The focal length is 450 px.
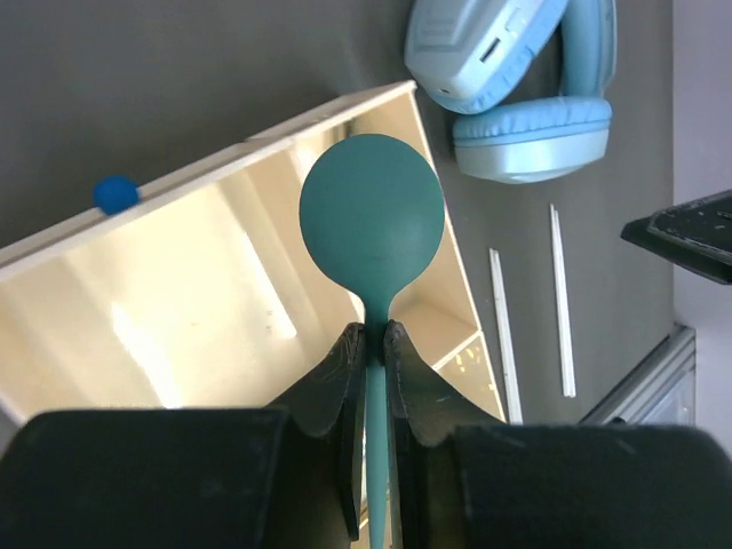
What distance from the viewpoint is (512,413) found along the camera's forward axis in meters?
0.468

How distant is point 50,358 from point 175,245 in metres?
0.085

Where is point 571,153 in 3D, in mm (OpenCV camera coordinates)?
(130, -79, 290)

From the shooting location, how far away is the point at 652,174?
527 mm

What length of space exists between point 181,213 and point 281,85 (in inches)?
3.82

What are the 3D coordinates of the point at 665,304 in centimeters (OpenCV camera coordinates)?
(41.0, 4.1, 61.9)

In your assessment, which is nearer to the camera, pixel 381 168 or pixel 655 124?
pixel 381 168

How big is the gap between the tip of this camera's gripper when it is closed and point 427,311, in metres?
0.194

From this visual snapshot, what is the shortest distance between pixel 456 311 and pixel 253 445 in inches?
11.32

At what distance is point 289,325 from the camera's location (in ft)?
0.982

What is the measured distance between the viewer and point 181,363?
264mm

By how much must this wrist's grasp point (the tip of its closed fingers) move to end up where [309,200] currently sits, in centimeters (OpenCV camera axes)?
(-1.8, -3.9, -2.9)

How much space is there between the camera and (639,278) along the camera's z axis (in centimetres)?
56.3

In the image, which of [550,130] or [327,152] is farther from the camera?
[550,130]

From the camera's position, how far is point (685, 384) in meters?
0.711

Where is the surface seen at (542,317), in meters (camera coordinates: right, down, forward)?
(0.178, 0.044, 0.464)

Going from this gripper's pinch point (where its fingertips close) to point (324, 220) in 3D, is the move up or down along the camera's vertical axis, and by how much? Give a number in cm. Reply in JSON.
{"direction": "up", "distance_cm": 3.4}

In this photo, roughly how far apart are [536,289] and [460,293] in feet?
0.610

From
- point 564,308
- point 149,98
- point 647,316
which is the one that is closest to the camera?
point 149,98

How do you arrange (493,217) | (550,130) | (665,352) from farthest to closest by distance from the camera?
1. (665,352)
2. (493,217)
3. (550,130)

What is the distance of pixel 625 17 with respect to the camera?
436 millimetres

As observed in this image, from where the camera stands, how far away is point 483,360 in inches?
12.40

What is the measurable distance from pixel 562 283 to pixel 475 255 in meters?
0.136

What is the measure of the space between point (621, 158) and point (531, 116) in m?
0.274

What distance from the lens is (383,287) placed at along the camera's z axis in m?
0.125

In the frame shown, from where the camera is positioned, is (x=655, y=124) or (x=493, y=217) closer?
(x=493, y=217)

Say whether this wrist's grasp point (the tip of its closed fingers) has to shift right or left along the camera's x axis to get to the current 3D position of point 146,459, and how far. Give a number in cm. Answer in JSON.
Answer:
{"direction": "left", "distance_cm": 1.7}
